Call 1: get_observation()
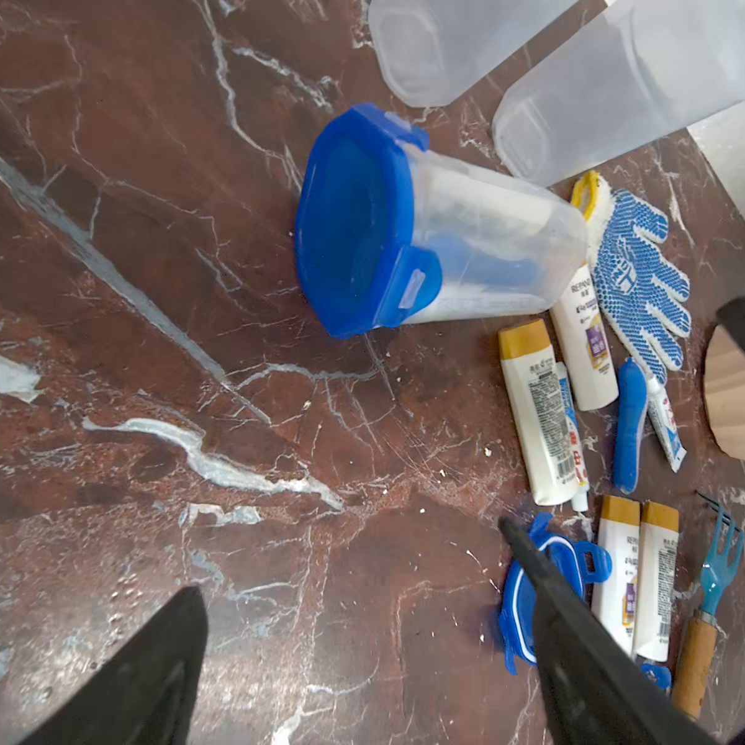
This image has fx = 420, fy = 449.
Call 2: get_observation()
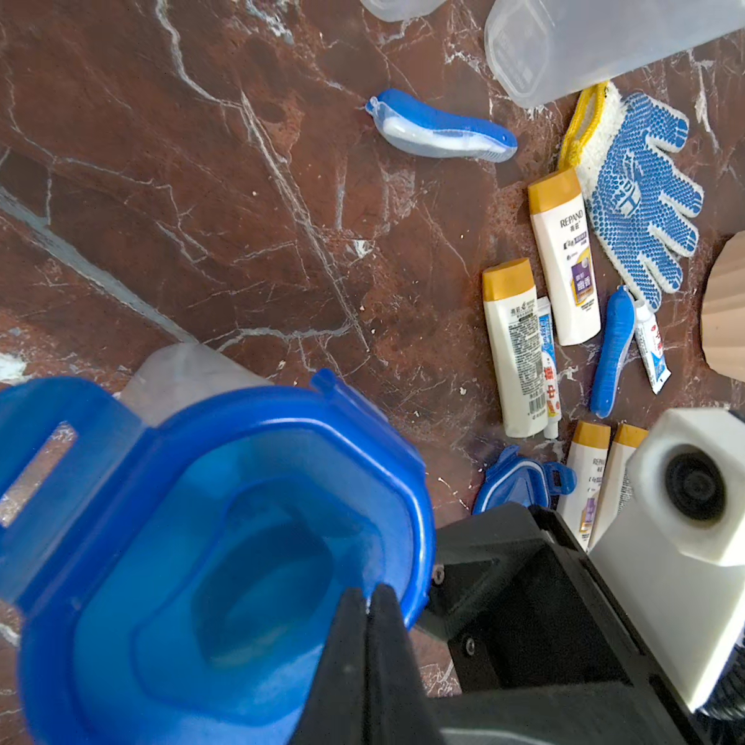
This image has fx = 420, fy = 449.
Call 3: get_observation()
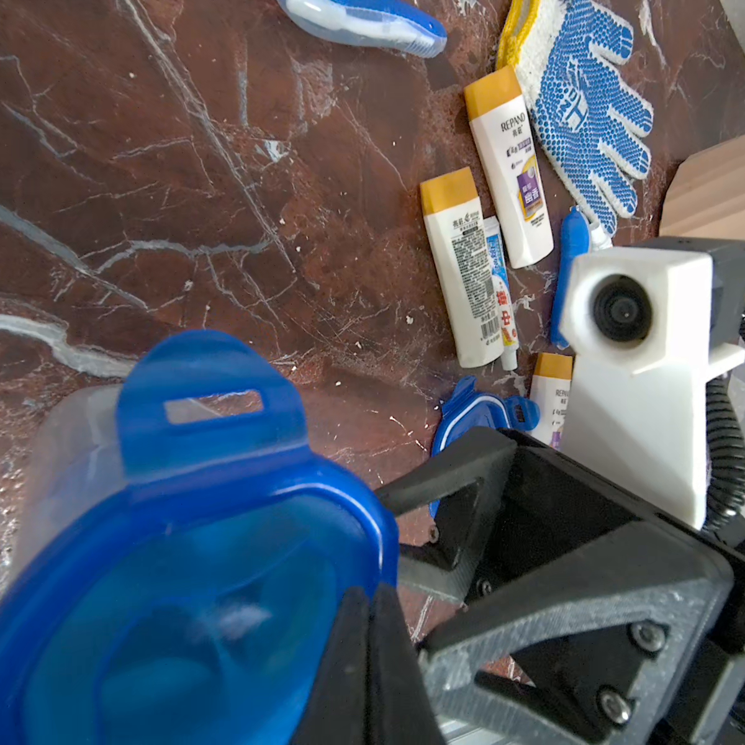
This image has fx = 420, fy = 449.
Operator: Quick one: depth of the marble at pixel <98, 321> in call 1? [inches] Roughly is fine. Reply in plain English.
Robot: Somewhere near 7 inches.
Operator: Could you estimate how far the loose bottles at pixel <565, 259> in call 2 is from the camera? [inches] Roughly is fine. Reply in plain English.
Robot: The loose bottles at pixel <565, 259> in call 2 sits about 12 inches away.
